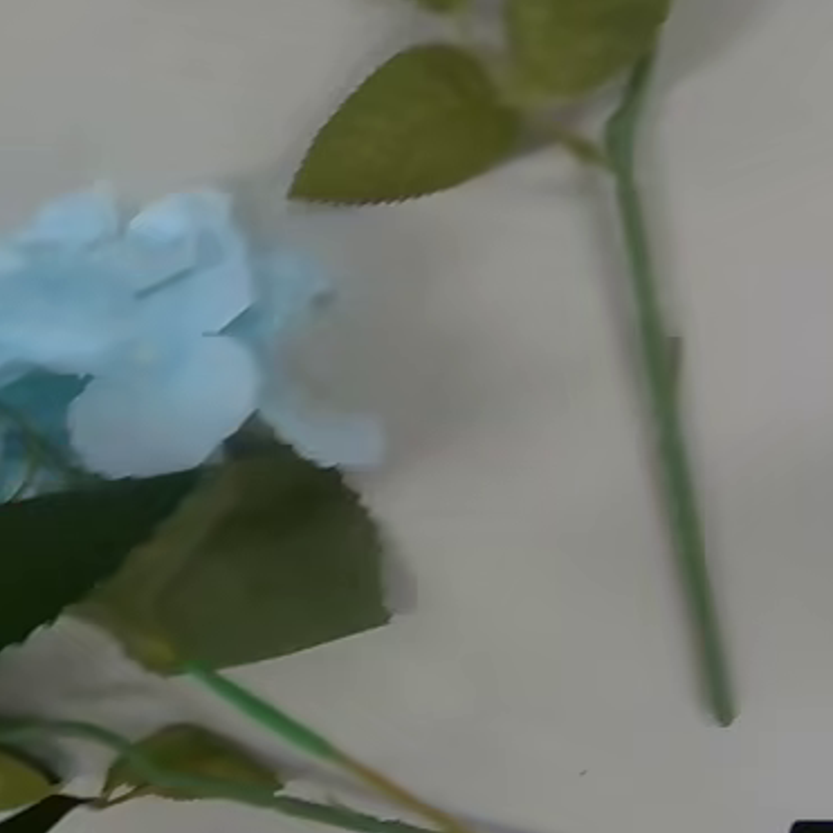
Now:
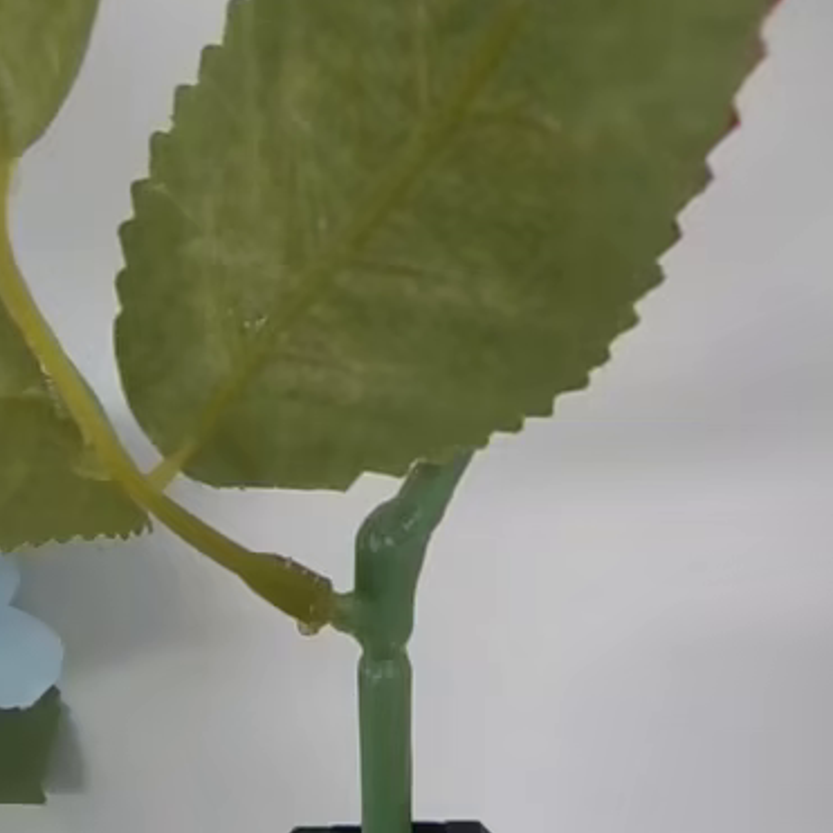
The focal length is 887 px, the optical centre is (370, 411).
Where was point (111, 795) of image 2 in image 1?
[452, 600]
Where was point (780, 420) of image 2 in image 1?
out of view
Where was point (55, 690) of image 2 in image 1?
[368, 504]
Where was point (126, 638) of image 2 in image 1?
[425, 424]
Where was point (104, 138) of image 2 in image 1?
out of view
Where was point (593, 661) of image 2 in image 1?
out of view
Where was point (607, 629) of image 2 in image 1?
out of view
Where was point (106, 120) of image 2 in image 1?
out of view
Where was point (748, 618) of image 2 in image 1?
out of view
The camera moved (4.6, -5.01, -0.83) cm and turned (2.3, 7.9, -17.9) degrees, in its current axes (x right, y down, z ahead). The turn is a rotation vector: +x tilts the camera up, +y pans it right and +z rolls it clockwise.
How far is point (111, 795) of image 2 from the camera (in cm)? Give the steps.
Same point in image 1: (452, 600)
Lens distortion: small
With the camera's turn undone = (452, 600) rotated by (-2.3, -7.9, 17.9) degrees = (263, 635)
Disparity in y = 635 − 795 = -160 px
Pixels from centre = 635 − 411 = 224 px
Depth = (focal length × move down − pixels from centre × move ahead) ÷ disparity = (887 × (-5.01) − 224 × (-0.83)) ÷ (-160) = (-4443.87 − (-185.92)) ÷ (-160) = -4257.95 ÷ (-160) = 26.6 cm
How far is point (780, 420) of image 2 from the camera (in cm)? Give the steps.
Same point in image 1: out of view, so can't triangulate
Depth ≈ 20.2 cm
